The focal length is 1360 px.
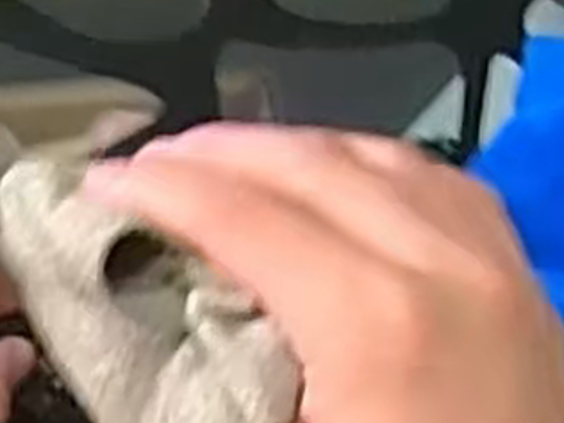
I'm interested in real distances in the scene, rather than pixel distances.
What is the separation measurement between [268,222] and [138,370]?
0.169ft

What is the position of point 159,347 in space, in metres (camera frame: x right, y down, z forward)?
(-0.027, 0.030, 0.302)

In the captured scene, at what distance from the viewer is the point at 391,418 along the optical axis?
0.858 ft

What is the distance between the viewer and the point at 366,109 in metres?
0.872

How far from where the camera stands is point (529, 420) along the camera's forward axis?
0.272 m

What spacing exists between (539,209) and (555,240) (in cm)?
1.5

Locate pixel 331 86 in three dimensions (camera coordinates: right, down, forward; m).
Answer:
(0.031, -0.080, 0.872)

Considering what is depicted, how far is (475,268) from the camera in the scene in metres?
0.280

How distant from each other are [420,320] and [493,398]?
2.1 cm

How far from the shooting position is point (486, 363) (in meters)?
0.266

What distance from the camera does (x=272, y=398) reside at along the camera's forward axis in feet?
0.908

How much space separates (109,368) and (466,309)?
84 millimetres

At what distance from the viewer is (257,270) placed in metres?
0.279

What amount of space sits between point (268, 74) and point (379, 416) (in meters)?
0.620

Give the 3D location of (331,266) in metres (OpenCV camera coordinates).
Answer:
(0.009, 0.011, 0.268)

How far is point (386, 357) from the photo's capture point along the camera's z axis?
26.1cm

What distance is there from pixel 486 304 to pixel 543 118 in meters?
0.291

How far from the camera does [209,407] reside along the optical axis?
28.0cm
